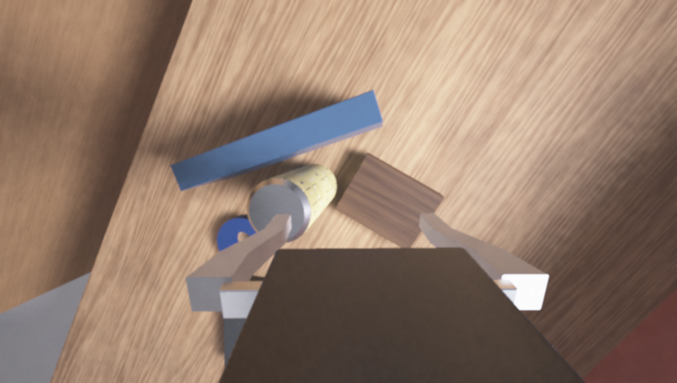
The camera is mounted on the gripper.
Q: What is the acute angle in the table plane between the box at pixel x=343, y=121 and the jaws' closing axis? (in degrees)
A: 18 degrees.
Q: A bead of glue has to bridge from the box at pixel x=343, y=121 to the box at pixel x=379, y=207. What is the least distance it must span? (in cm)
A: 2.2 cm.
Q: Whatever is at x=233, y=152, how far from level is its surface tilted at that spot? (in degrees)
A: 0 degrees.
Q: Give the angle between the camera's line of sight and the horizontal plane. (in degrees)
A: 76 degrees.
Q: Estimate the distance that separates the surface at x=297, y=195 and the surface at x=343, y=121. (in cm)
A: 7.1 cm.
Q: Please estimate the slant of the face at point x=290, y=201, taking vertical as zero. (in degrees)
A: 90 degrees.
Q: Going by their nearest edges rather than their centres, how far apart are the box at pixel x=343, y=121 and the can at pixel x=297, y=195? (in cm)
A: 1.5 cm.
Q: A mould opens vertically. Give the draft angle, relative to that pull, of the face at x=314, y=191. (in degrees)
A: 0 degrees.
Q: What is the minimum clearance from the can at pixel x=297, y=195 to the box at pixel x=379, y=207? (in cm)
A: 0.9 cm.
